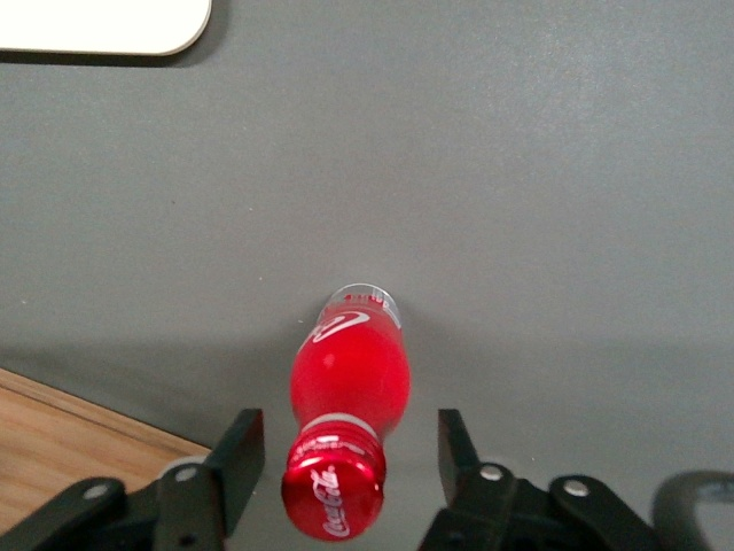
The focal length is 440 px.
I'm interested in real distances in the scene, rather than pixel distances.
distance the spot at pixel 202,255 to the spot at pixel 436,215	0.156 metres
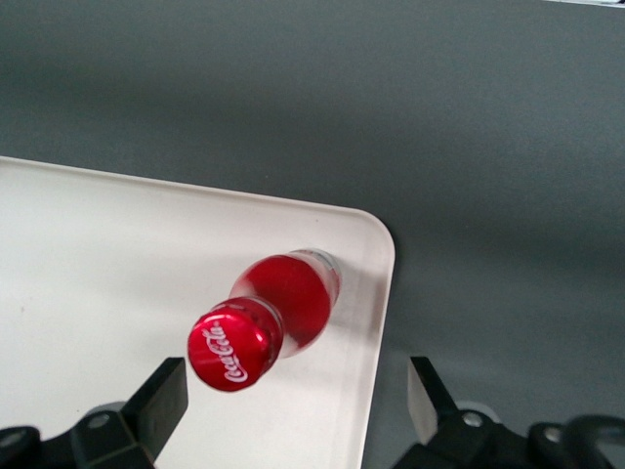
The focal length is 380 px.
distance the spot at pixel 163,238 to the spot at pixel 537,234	0.299 metres
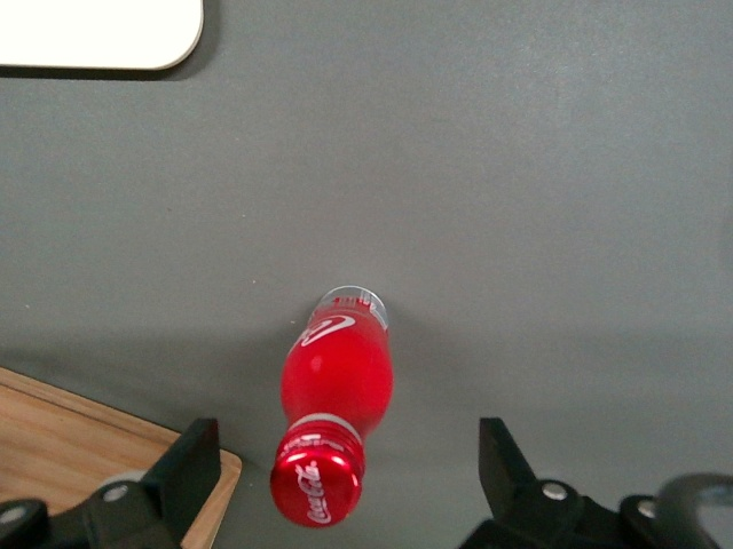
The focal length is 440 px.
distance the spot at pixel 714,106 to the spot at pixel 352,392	0.308 metres
